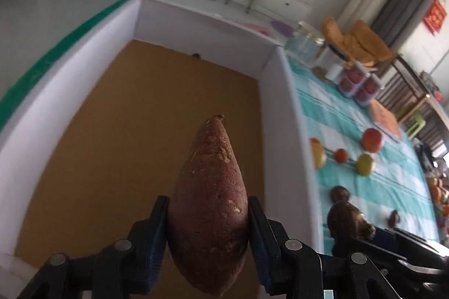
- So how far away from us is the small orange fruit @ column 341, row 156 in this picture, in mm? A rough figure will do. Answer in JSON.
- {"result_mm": 407}
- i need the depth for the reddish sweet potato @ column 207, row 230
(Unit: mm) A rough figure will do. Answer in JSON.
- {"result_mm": 89}
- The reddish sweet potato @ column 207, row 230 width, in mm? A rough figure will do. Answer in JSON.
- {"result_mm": 36}
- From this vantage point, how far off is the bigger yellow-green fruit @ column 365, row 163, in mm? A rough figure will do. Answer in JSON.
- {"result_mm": 398}
